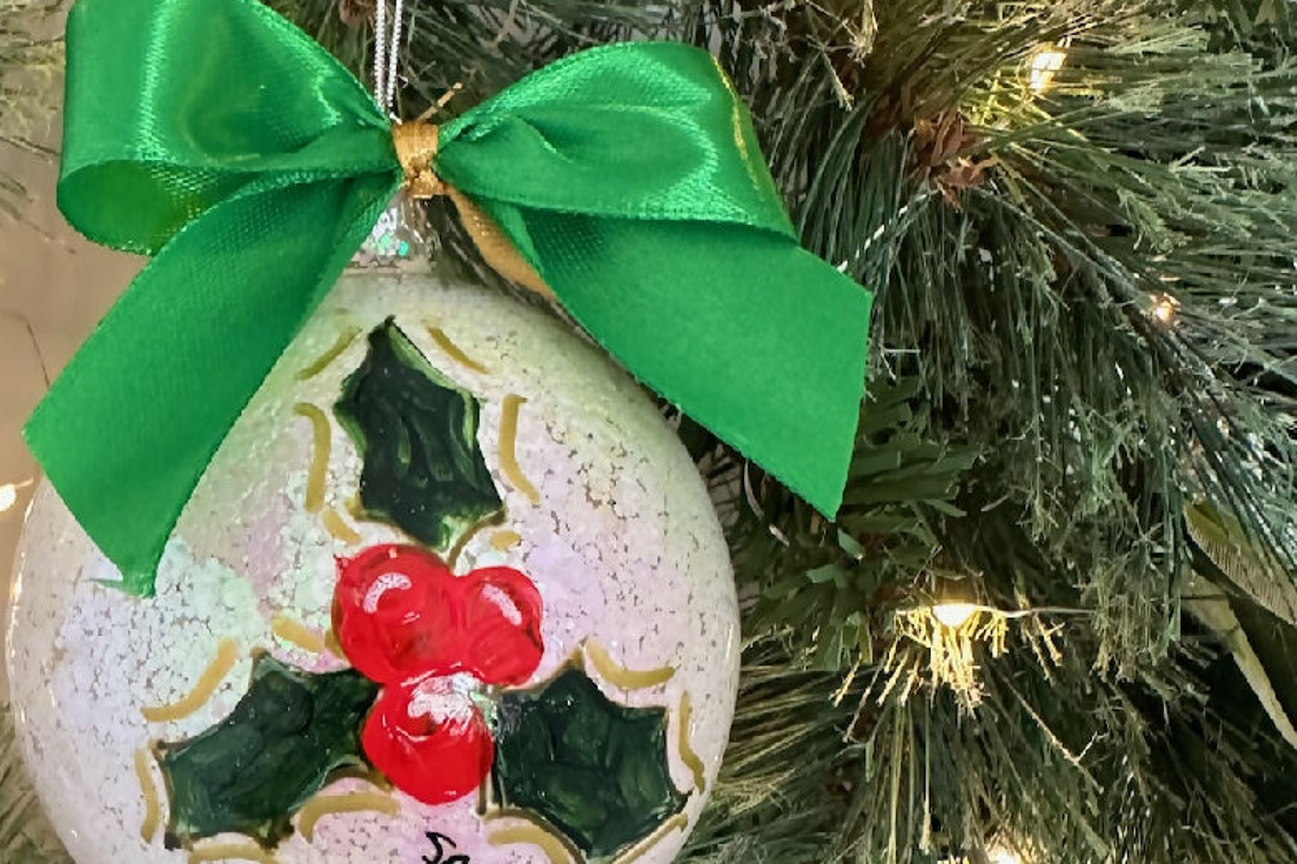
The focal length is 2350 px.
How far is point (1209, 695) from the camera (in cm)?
32.6
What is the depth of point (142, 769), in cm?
25.2
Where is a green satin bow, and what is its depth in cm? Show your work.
Position in the image: (325, 172)
Edge pixels: (65, 212), (864, 292)
Span in pixels = sqrt((864 - 65)^2 + (292 - 212)^2) = 803 px
True span ≈ 8.8 cm
Depth = focal length * true span / span in pixels = 2350 * 8.8 / 803 = 25.8 cm
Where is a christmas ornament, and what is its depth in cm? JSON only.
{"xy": [400, 498], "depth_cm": 24.7}
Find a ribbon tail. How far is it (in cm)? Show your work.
Position in the image: (188, 360)
Edge pixels: (75, 516), (362, 177)
Span in pixels = sqrt((362 - 75)^2 + (516 - 177)^2) = 444 px
True span ≈ 4.7 cm
Depth = focal length * true span / span in pixels = 2350 * 4.7 / 444 = 24.9 cm
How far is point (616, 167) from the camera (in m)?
0.257
